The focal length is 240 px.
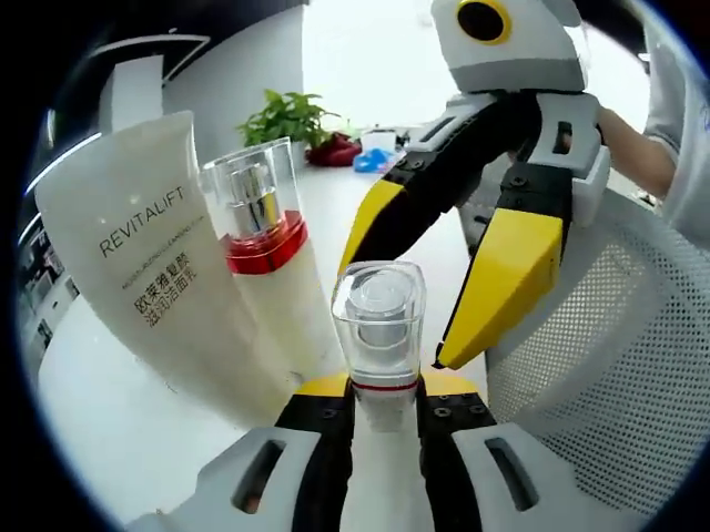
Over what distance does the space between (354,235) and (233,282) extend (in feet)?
0.167

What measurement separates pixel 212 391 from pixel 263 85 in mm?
2618

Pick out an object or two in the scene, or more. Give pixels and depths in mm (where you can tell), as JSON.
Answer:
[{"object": "white mesh chair", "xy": [621, 367]}, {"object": "potted plant", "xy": [290, 115], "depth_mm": 677}, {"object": "red collar", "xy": [263, 262], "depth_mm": 84}, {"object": "white pump bottle", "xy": [378, 323], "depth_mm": 65}, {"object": "white REVITALIFT tube", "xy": [150, 272]}]

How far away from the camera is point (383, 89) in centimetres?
159.1

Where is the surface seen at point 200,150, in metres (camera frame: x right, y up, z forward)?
(-2.090, 1.444, 1.879)

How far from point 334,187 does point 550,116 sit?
0.578 metres

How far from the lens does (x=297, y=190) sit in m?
0.602

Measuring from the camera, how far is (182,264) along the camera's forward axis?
5.0 cm

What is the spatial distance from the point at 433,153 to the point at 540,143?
0.157 ft

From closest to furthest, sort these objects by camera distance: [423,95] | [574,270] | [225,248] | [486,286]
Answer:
[486,286], [225,248], [574,270], [423,95]

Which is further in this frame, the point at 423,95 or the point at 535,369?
the point at 423,95

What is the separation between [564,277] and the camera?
0.140 m

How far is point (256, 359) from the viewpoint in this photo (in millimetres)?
79

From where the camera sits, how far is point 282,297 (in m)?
0.092

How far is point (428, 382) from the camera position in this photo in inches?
3.73

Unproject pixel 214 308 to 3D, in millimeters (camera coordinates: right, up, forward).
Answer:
(-52, -11, 61)

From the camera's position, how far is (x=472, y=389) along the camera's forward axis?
8.4 centimetres

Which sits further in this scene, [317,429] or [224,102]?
[224,102]
